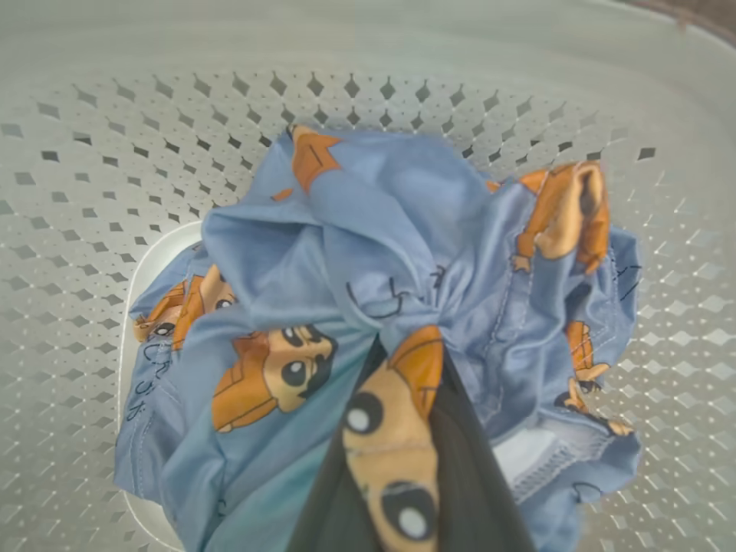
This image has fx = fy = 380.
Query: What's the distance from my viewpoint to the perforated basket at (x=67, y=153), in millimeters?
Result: approximately 142 mm
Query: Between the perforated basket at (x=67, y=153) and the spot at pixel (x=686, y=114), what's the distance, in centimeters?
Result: approximately 21.5 cm
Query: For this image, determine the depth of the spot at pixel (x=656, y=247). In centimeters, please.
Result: approximately 15.2 cm
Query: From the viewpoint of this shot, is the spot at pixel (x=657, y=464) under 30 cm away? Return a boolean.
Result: true
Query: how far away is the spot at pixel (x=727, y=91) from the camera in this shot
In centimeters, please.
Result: approximately 10.4 cm
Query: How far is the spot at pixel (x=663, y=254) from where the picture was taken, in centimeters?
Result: approximately 15.0 cm
